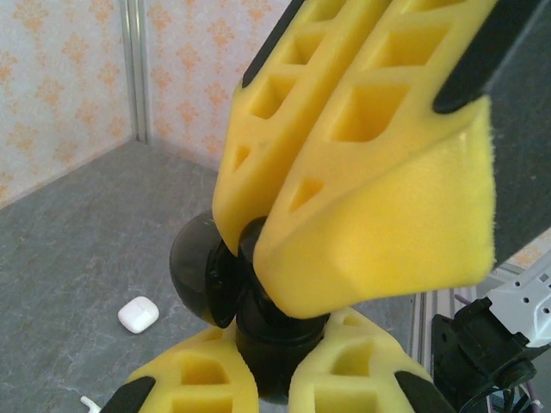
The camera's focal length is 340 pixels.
### Which is nearer in depth, the black case located at 259,330 or the spot at 102,150?
The black case located at 259,330.

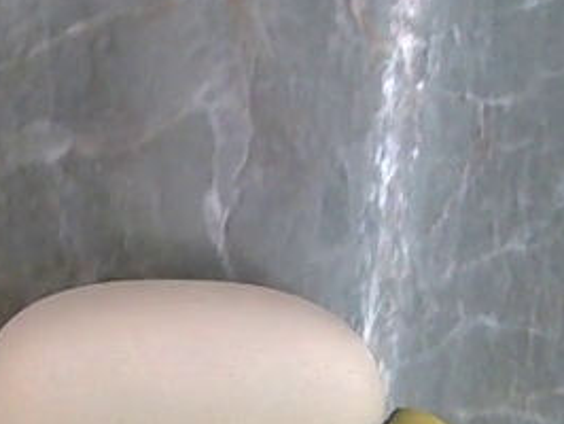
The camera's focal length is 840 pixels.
### Which is nearer in depth, the charging case located at 166,378 or the spot at 325,219?
The charging case located at 166,378.

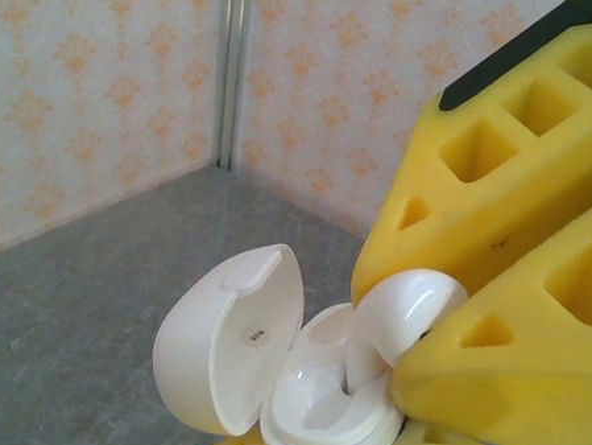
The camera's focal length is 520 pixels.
### Which is nearer in depth, the spot at 530,297 or the spot at 116,287?
The spot at 530,297.

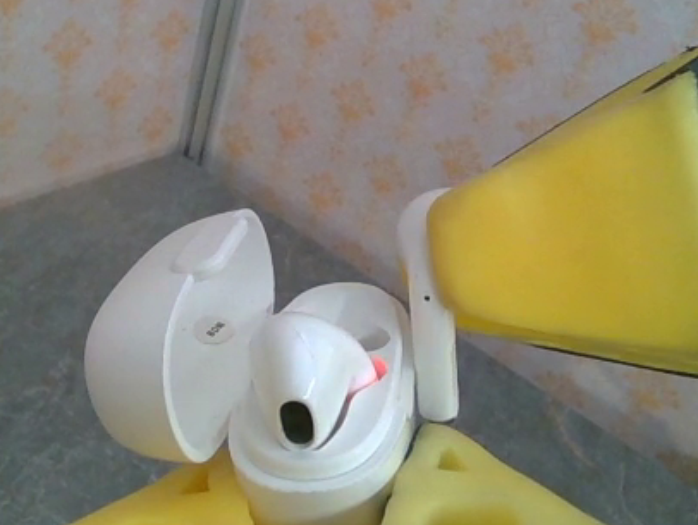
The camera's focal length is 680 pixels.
### Which is nearer in depth, the spot at 215,95 or the open charging case located at 312,474?
The open charging case located at 312,474.

